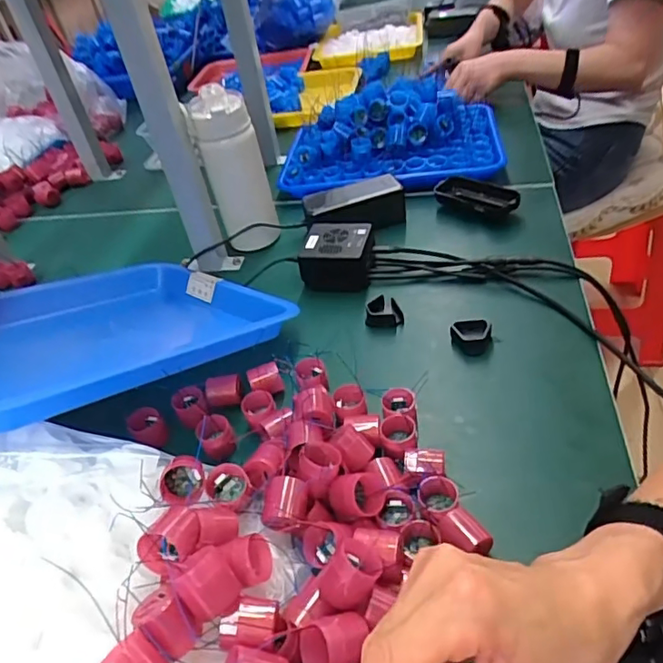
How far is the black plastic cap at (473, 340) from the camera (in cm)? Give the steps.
Edge pixels: (450, 338), (492, 338)
Real span ~ 4.1 cm
Span in the image = 492 - 450 = 42 px
Focal length ~ 550 px
Distance from the camera = focal length * real span / span in the image = 550 * 4.1 / 42 = 53.7 cm
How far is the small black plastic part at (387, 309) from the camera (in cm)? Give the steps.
Edge pixels: (365, 316), (404, 316)
Real span ~ 4.2 cm
Span in the image = 404 - 365 = 39 px
Distance from the camera = focal length * real span / span in the image = 550 * 4.2 / 39 = 59.2 cm
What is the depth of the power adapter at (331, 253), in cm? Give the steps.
Edge pixels: (297, 257), (372, 257)
Real span ~ 8.9 cm
Span in the image = 372 - 297 = 75 px
Distance from the camera = focal length * real span / span in the image = 550 * 8.9 / 75 = 65.3 cm
